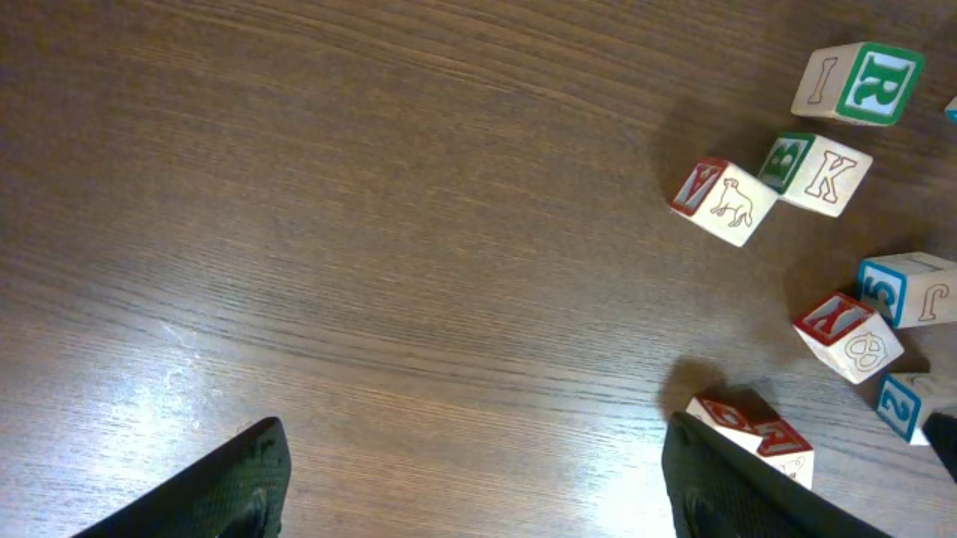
How much space is there between your fingertips and the pale wooden block seen at (722, 201), in centimeters? Reply in plain English.
Answer: Straight-line range from the fingertips to the pale wooden block seen at (722, 201): 18.2 centimeters.
Report the distance the butterfly block seen at (848, 336) lies ahead of the fingertips along the gripper's heading. Answer in centimeters. Answer in a sentence.
Answer: The butterfly block seen at (848, 336) lies ahead of the gripper tips, along the gripper axis, by 13.5 centimeters.
In the left-right direction, how far is the butterfly block seen at (848, 336) from the fingers, in centimeters? Answer in a sentence.
Answer: Seen from the wrist camera, the butterfly block seen at (848, 336) is offset from the fingertips by 18.8 centimeters right.
